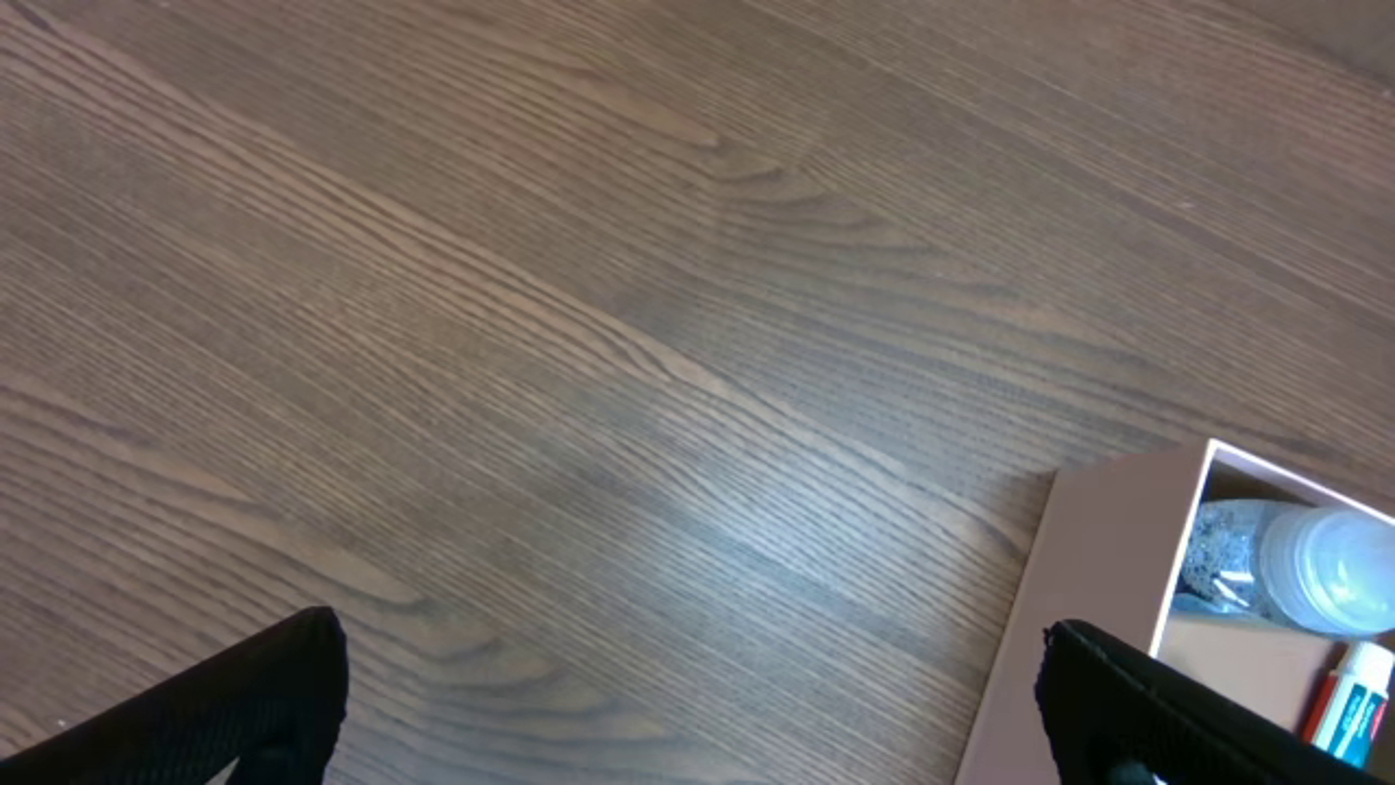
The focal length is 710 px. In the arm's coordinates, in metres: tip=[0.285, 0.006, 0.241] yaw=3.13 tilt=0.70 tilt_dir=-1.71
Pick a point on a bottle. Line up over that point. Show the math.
Bottle: at (1287, 563)
Spot straight below the gripper: (642, 589)
Offset right in the picture ≈ 0.217 m
Offset up in the picture ≈ 0.014 m
Picture right, in the arm's axes = (cos(yaw), sin(yaw)) = (cos(3.13), sin(3.13)) = (-1.000, 0.012)
Picture up, in the arm's axes = (-sin(yaw), cos(yaw)) = (-0.012, -1.000)
Move = offset right · picture right + offset up · picture up = 0.217 · (-1.000, 0.012) + 0.014 · (-0.012, -1.000) = (-0.217, -0.011) m
Goal = tip + move = (0.285, 0.006) + (-0.217, -0.011) = (0.068, -0.005) m
Length of the move = √((-0.217)² + (-0.011)²) = 0.217 m
Already lined up (within 0.02 m)? 0.217 ≥ 0.02, so no
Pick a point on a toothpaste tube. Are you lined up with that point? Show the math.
Toothpaste tube: at (1348, 711)
Spot straight below the gripper: (642, 589)
Offset right in the picture ≈ 0.333 m
Offset up in the picture ≈ -0.053 m
Picture right, in the arm's axes = (cos(yaw), sin(yaw)) = (cos(3.13), sin(3.13)) = (-1.000, 0.012)
Picture up, in the arm's axes = (-sin(yaw), cos(yaw)) = (-0.012, -1.000)
Move = offset right · picture right + offset up · picture up = 0.333 · (-1.000, 0.012) + (-0.053) · (-0.012, -1.000) = (-0.332, 0.057) m
Goal = tip + move = (0.285, 0.006) + (-0.332, 0.057) = (-0.047, 0.063) m
Length of the move = √((-0.332)² + 0.057²) = 0.337 m
Lined up (within 0.02 m)? 0.337 ≥ 0.02, so no
